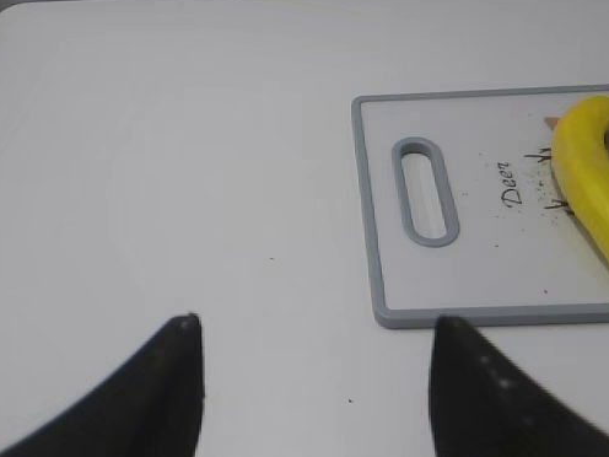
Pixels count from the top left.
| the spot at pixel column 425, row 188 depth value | 0.469 metres |
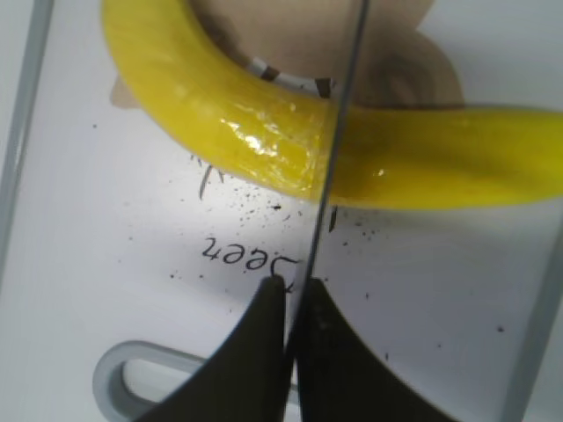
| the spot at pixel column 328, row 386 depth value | 0.071 metres |
